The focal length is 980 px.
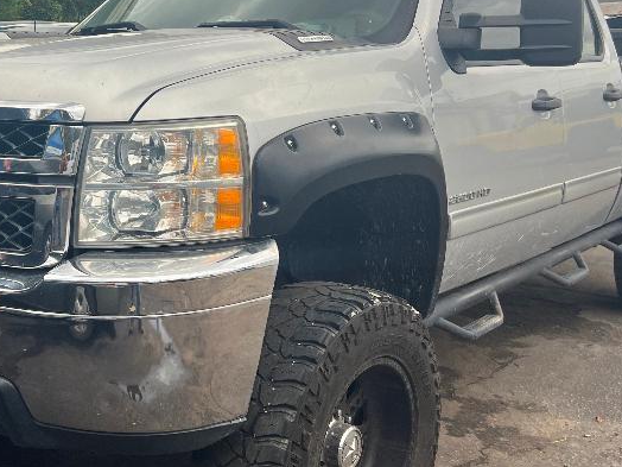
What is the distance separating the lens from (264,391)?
94.8 inches

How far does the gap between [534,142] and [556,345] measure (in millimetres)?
1747

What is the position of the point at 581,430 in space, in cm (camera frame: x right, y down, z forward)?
(108, 79, 416)

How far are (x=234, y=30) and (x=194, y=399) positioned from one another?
4.35ft

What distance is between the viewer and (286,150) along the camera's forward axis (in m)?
2.43

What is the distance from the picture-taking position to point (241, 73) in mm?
2466

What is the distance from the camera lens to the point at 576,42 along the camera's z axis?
3.45 meters

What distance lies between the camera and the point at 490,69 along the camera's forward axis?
359 centimetres

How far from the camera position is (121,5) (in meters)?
4.06

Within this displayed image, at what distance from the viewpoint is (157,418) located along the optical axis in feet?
7.21

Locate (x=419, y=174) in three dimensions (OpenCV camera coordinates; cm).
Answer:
(32, -18, 299)

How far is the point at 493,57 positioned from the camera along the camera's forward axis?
3.53 m

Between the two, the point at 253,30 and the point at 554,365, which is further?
the point at 554,365

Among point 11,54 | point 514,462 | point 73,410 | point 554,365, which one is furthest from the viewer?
point 554,365

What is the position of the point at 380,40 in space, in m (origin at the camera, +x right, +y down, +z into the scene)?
(0.22, -0.62, 3.15)

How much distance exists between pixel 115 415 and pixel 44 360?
20 cm

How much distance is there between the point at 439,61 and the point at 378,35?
25cm

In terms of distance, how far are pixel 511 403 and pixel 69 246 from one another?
2.75m

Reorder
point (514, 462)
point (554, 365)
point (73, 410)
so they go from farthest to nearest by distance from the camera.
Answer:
point (554, 365) → point (514, 462) → point (73, 410)

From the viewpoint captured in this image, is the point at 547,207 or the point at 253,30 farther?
the point at 547,207

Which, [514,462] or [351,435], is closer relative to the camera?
[351,435]

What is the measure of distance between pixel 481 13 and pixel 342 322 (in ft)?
5.63

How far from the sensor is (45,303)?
2121 millimetres
